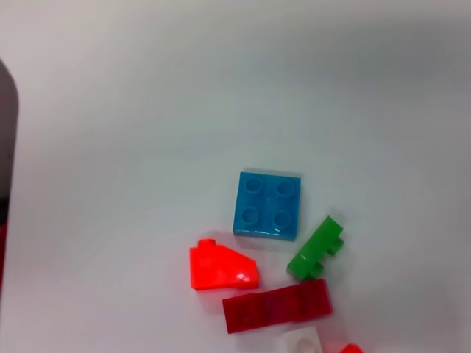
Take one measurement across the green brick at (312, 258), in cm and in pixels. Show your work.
Actual size ≈ 3.2 cm
Endpoints: (296, 279), (339, 225)
Size in pixels = sqrt((339 - 296)^2 + (279 - 225)^2) = 69 px
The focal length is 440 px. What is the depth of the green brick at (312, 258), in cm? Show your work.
Depth = focal length * actual size / size in pixels = 440 * 3.2 / 69 = 20.4 cm
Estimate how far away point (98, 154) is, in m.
0.243
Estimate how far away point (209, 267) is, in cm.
20.7
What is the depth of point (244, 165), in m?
0.236
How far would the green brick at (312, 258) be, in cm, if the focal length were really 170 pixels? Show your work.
Depth = focal length * actual size / size in pixels = 170 * 3.2 / 69 = 7.9 cm
